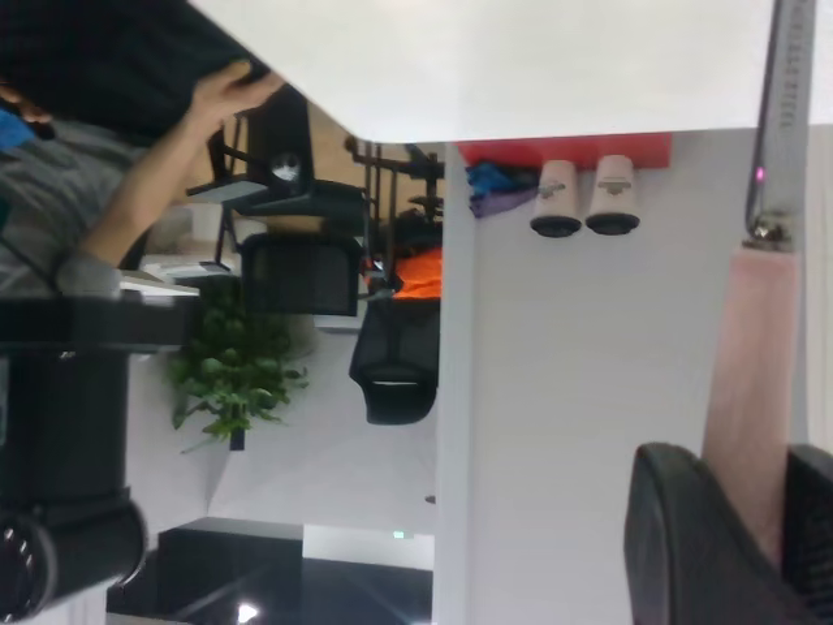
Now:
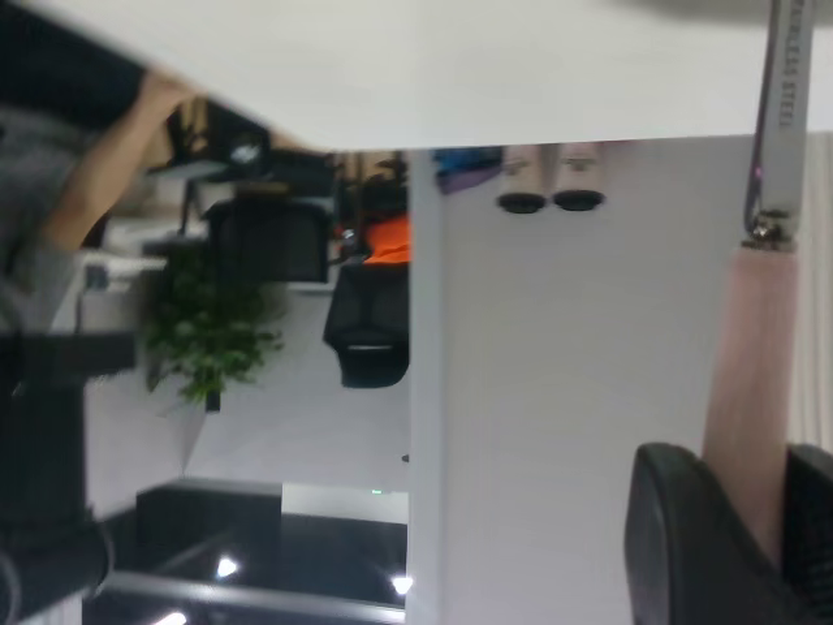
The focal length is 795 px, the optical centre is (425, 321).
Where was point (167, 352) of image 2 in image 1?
[194, 388]
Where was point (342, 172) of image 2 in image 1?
[376, 207]
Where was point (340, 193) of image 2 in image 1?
[372, 227]
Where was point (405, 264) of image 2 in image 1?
[435, 298]
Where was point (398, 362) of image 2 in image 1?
[425, 399]
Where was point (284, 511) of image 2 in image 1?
[305, 556]
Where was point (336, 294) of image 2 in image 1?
[363, 329]
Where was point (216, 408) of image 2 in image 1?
[240, 447]
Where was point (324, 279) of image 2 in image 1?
[353, 312]
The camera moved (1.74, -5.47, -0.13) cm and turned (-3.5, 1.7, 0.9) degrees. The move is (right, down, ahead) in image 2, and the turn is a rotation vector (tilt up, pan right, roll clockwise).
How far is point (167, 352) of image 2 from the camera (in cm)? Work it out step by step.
In image 1: (194, 388)
Lens distortion: small
With the camera's turn undone = (194, 388) rotated by (3.5, -1.7, -0.9) degrees = (170, 343)
Shift in y = 343 - 352 = -9 px, too small to triangulate
Estimated depth ≈ 531.2 cm
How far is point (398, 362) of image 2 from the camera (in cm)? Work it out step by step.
In image 1: (425, 399)
Lens distortion: small
With the camera's turn undone = (425, 399) rotated by (3.5, -1.7, -0.9) degrees = (402, 350)
Shift in y = 350 - 362 = -12 px
Pixels from centre = 350 - 321 = 29 px
Depth = (focal length * move down - pixels from centre * move ahead) / shift = (795 * (-5.47) - 29 * (-0.13)) / (-12) = (-4348.65 - (-3.77)) / (-12) = -4344.88 / (-12) = 362.1 cm
